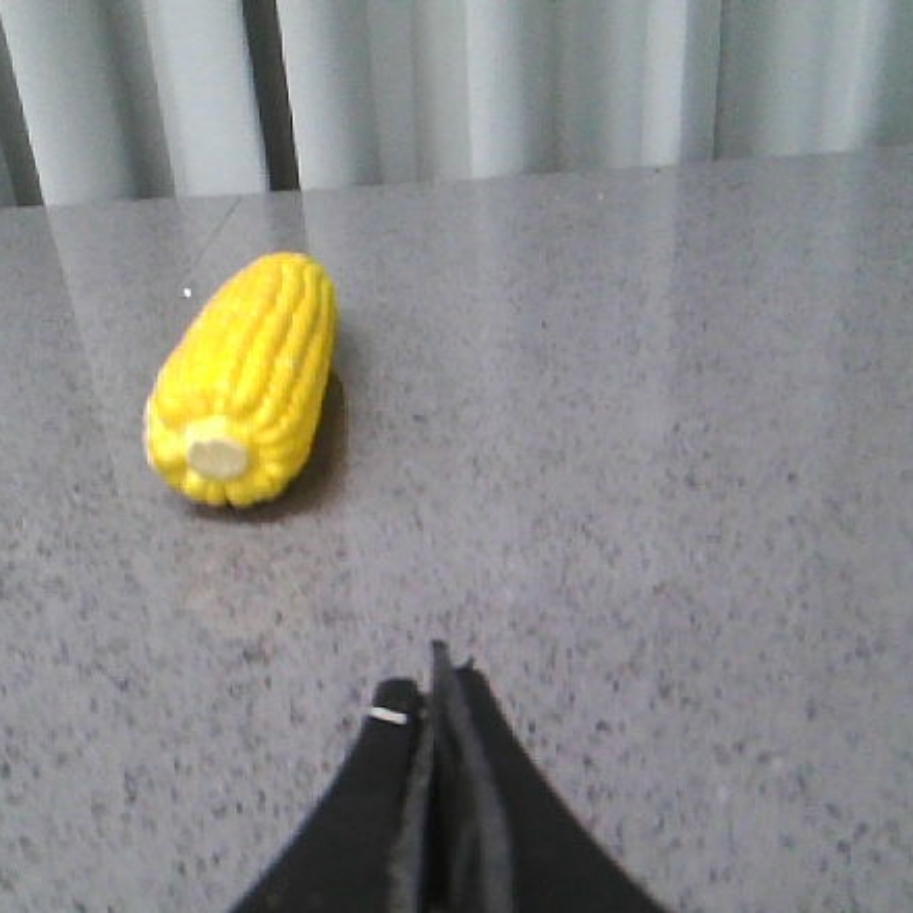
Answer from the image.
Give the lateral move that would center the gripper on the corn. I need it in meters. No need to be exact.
Left by 0.06 meters
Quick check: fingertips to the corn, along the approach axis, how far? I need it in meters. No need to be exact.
0.18 meters
